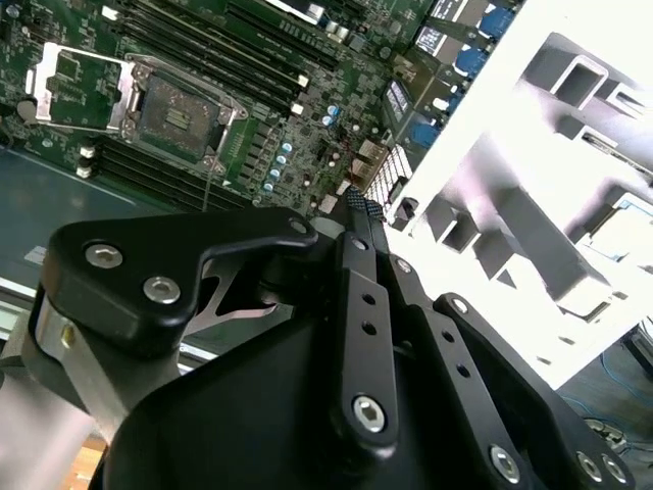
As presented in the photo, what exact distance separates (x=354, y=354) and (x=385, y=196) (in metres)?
0.203

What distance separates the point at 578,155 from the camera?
0.357m

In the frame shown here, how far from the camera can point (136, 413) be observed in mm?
56

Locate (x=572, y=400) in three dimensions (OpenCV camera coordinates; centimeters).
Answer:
(109.7, 69.7, 176.9)

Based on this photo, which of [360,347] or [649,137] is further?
[649,137]

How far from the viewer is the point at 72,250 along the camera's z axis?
0.235 ft

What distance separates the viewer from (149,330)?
0.067 metres

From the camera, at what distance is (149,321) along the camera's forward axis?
0.067 m

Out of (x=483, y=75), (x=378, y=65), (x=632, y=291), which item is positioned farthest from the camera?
(x=632, y=291)

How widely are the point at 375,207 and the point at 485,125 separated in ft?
0.233

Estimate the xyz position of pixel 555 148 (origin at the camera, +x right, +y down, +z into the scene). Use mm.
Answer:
(204, -83, 355)

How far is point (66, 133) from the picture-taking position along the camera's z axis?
34.8cm

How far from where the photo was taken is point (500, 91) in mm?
177

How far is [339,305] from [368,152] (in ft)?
0.861

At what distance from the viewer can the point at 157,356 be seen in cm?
7.2

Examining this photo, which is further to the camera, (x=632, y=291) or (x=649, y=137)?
(x=632, y=291)

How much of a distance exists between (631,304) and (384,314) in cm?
49.4

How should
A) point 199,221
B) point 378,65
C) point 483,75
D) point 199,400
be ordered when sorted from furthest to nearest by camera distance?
point 378,65 > point 483,75 > point 199,221 > point 199,400

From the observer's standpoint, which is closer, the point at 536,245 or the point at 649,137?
the point at 536,245

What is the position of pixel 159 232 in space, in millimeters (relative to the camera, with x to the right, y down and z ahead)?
(-35, -2, 86)

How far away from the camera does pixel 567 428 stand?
83mm

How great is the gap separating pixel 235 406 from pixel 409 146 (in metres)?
0.199

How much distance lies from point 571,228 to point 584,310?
0.504ft
